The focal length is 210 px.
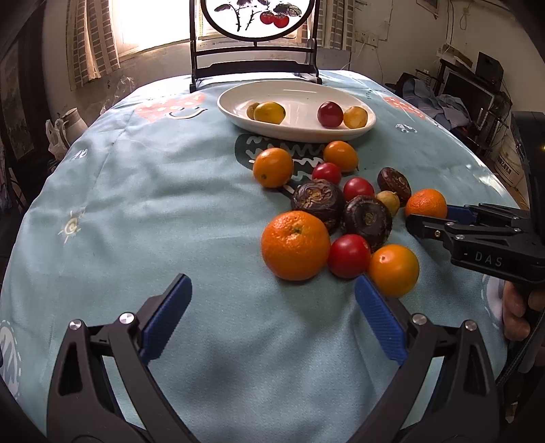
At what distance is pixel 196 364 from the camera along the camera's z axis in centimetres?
9.5

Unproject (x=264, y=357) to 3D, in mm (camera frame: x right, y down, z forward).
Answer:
(-5, 83, 103)

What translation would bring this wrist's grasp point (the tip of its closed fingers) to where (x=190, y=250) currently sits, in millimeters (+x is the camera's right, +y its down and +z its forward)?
(-62, -8, 20)

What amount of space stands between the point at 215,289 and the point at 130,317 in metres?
0.072

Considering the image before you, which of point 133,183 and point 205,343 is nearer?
point 205,343

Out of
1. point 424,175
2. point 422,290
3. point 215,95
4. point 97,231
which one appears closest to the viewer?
point 422,290

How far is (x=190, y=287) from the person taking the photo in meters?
0.106

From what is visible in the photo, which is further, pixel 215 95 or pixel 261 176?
pixel 215 95

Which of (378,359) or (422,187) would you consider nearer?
(378,359)

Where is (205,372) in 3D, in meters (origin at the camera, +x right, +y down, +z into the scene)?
(-0.039, 0.091, 0.093)

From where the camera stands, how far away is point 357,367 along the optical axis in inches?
3.63

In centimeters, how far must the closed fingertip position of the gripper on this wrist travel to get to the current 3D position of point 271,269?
0.5

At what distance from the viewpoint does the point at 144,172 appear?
8.23 inches

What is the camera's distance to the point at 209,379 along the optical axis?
9.0 centimetres

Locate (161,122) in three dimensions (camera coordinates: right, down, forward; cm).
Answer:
(-18.7, -15.8, 29.3)

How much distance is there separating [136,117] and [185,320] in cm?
37.9

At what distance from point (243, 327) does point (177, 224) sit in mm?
103

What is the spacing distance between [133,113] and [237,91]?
8.57 inches

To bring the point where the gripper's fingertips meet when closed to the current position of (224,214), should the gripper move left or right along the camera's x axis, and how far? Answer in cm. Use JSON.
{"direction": "left", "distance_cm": 4.1}

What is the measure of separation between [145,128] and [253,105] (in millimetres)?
183

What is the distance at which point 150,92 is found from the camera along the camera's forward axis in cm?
45.8

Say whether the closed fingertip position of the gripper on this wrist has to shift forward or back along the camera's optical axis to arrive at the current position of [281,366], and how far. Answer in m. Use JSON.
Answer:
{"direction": "back", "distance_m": 0.032}

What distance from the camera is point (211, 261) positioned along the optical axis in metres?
0.146

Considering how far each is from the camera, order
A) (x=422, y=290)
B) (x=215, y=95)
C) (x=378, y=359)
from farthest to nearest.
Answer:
(x=215, y=95) > (x=422, y=290) > (x=378, y=359)

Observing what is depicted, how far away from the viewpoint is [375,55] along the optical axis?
0.955 metres

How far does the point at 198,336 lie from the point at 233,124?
27.3cm

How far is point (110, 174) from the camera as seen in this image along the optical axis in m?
0.206
